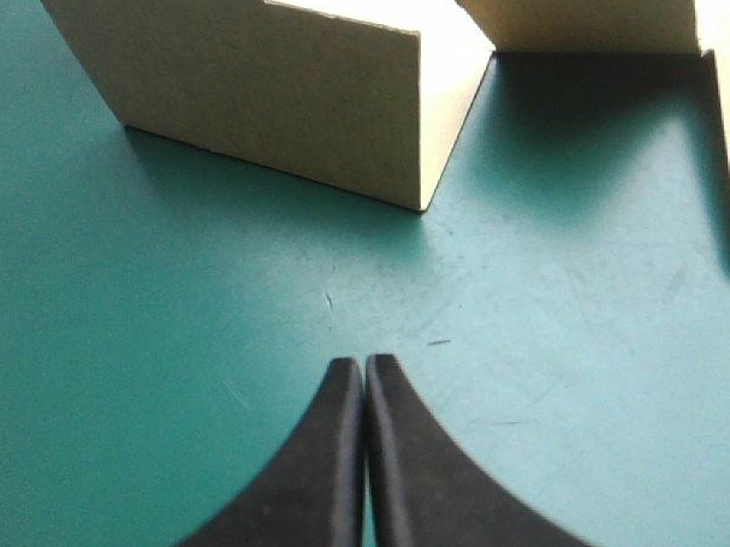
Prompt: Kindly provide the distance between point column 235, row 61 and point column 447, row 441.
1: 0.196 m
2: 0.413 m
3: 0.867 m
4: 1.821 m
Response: 1

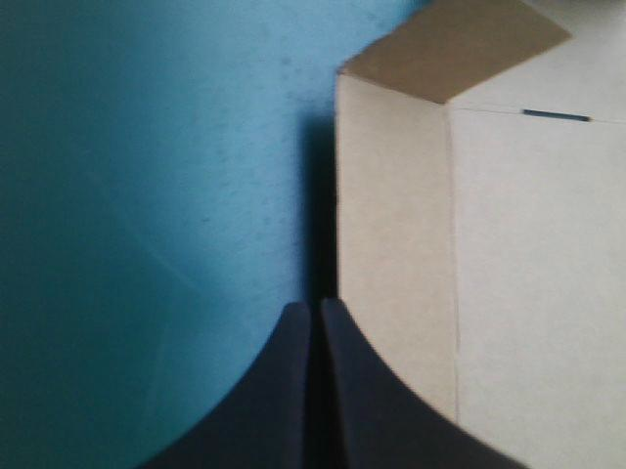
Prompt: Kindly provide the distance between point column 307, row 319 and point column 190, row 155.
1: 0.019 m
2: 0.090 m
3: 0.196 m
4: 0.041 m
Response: 3

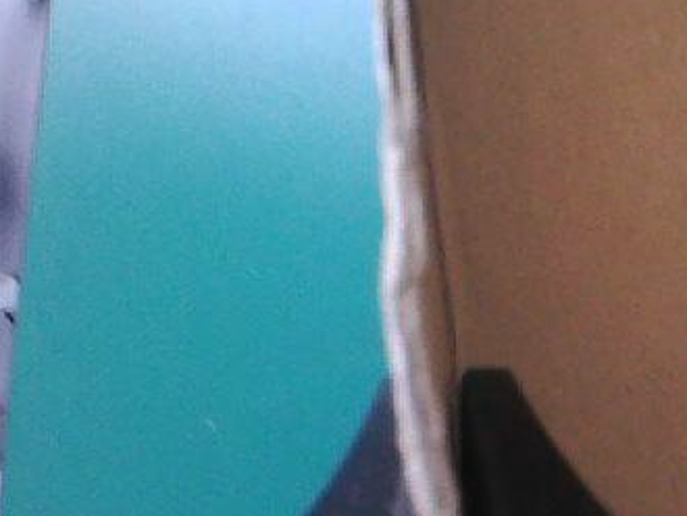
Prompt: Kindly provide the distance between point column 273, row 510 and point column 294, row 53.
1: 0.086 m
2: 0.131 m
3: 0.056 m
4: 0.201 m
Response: 4

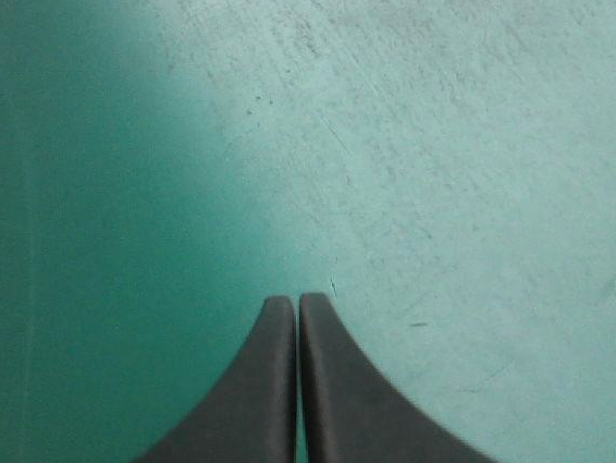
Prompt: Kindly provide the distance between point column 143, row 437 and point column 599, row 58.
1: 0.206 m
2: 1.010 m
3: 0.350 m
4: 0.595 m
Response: 3

